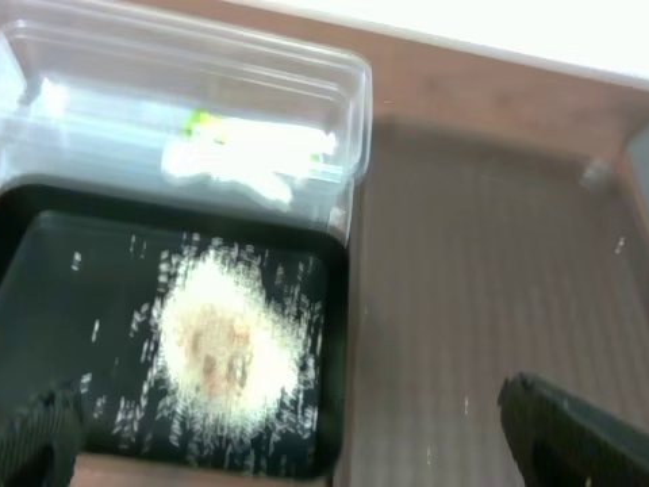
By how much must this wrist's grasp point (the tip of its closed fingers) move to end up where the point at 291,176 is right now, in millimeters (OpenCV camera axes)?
(-16, -81, 217)

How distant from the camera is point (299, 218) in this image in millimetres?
366

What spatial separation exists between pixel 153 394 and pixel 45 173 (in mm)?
197

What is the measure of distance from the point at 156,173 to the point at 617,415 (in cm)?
41.1

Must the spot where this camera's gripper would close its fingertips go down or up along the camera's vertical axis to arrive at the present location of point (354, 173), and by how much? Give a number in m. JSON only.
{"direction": "up", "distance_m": 0.082}

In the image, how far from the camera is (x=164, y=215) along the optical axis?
35.1 centimetres

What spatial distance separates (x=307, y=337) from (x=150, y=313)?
0.400 feet

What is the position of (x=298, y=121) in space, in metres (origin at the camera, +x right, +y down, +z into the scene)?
(-0.027, -0.120, 0.430)

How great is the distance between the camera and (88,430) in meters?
0.278

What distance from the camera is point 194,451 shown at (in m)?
0.287

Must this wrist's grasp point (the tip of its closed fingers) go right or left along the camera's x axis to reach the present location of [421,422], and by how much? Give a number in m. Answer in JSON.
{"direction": "right", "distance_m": 0.079}

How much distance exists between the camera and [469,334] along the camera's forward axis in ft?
1.238

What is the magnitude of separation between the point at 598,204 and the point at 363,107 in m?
0.306

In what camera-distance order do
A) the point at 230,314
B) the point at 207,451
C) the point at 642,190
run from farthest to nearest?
the point at 642,190
the point at 230,314
the point at 207,451

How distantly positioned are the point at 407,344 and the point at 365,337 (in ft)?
0.115

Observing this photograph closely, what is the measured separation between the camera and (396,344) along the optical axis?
14.11 inches

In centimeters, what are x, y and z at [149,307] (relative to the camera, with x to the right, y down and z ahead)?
(-13.5, 4.9, 32.7)

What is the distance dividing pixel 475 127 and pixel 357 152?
0.821 ft

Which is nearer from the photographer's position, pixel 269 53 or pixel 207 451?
pixel 207 451

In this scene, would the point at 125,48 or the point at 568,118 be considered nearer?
the point at 125,48

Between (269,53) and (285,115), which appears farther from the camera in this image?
(285,115)

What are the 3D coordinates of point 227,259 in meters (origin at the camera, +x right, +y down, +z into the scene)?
(-0.081, 0.013, 0.362)

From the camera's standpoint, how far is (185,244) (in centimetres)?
36.1

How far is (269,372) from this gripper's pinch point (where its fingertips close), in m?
0.236

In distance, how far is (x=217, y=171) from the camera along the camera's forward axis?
30.9 cm

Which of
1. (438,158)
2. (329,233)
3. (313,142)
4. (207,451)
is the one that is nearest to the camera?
(207,451)

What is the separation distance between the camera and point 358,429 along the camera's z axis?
0.319 meters
